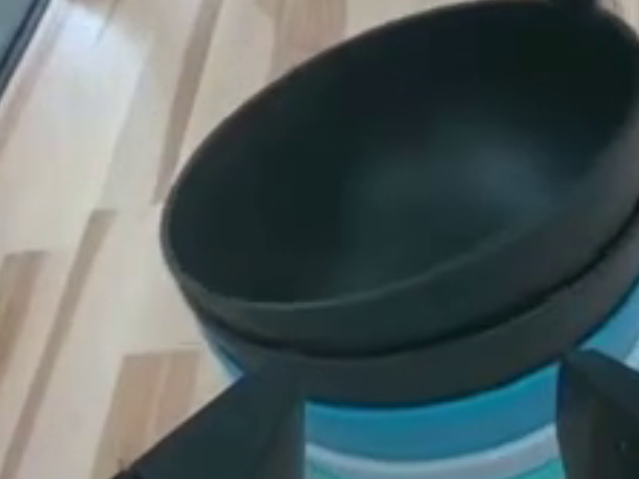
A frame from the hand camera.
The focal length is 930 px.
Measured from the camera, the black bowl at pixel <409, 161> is 31.3 cm away.
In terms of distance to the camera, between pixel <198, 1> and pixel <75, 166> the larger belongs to pixel <198, 1>.
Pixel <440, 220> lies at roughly 30.7 cm from the camera.
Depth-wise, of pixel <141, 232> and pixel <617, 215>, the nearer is pixel <617, 215>.
